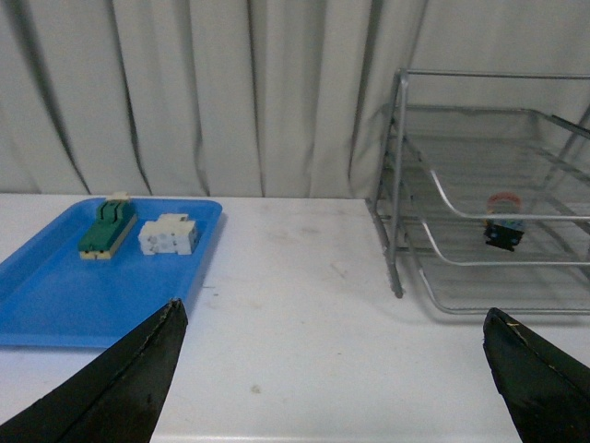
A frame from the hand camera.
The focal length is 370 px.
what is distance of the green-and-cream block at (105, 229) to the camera About 58.5cm.
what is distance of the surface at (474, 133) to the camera About 66.5cm.
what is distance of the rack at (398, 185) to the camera About 50.7cm.
